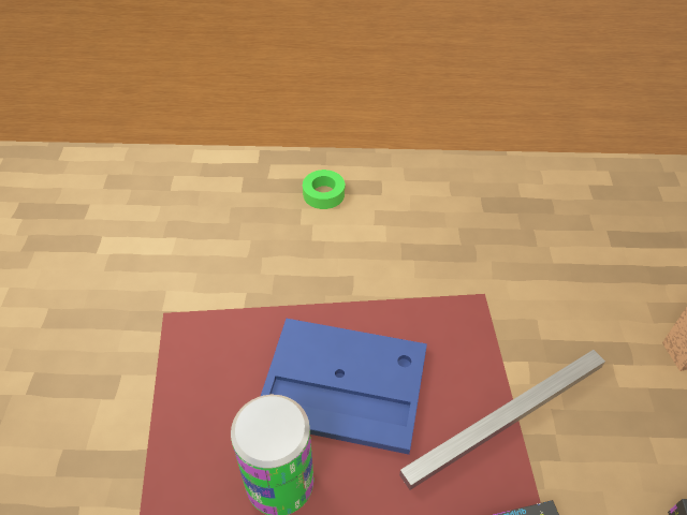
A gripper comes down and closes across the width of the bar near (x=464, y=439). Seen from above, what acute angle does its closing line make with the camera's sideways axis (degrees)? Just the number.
58
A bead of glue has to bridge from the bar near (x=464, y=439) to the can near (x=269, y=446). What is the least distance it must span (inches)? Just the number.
3
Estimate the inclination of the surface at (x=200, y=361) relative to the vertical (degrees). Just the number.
90
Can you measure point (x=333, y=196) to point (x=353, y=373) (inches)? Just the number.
10
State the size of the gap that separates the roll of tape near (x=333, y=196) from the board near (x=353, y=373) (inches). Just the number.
7
